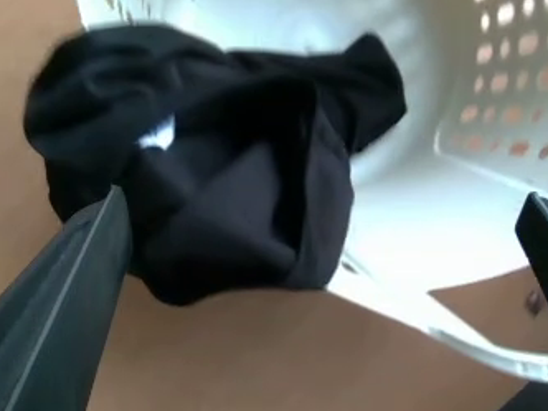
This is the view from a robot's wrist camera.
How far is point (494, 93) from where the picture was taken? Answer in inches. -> about 20.3 in
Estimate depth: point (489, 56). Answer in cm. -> about 53.4 cm
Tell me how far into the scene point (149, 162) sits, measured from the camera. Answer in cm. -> about 25.4 cm
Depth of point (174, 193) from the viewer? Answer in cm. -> about 25.8 cm
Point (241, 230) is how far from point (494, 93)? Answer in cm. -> about 36.3 cm
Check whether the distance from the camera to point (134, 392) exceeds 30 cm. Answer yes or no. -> yes
